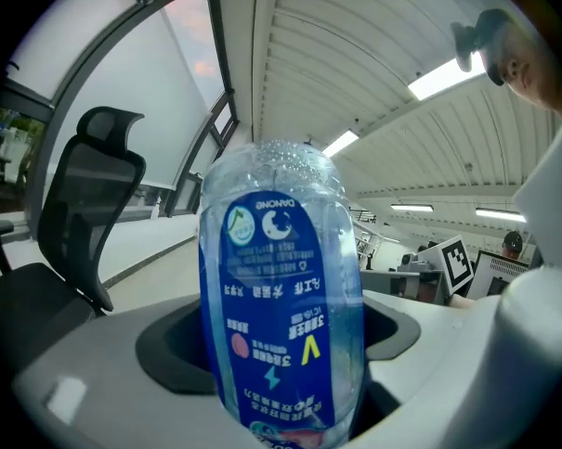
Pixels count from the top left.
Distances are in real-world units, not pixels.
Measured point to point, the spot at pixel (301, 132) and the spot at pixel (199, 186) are 2.48 m apart.
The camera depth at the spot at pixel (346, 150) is 2.69 m.
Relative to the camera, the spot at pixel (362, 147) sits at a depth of 2.33 m.
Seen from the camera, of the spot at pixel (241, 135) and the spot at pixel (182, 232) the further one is the spot at pixel (241, 135).
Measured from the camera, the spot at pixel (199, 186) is 2.58 m away.
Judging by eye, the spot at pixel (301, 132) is 2.78 m from the camera.
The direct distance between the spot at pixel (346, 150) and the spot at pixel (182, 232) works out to 3.49 m.
